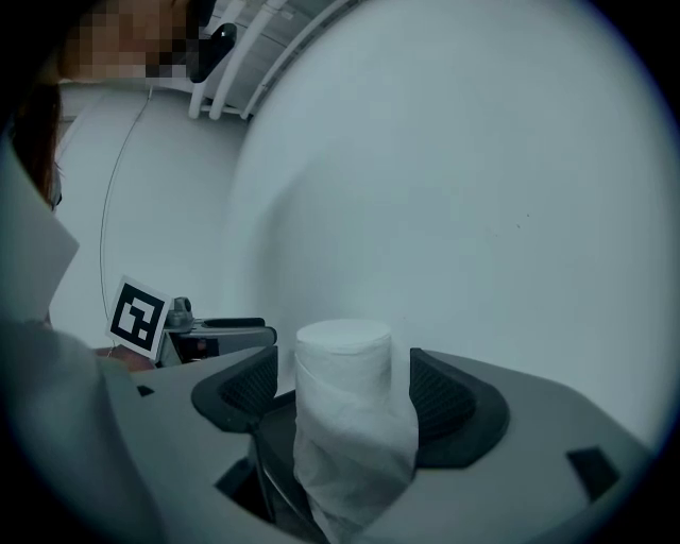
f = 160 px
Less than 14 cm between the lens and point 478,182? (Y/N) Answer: Y
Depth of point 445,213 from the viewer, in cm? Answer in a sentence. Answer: Measured from the camera, point 445,213 is 9.6 cm away.
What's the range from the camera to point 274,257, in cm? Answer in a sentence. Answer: In camera coordinates, point 274,257 has a depth of 27.7 cm.
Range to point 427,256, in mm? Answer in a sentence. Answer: Measured from the camera, point 427,256 is 105 mm away.
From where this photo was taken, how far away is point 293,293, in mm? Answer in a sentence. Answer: The estimated depth of point 293,293 from the camera is 227 mm.
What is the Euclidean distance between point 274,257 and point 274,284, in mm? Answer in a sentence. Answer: The distance from point 274,257 to point 274,284 is 48 mm.
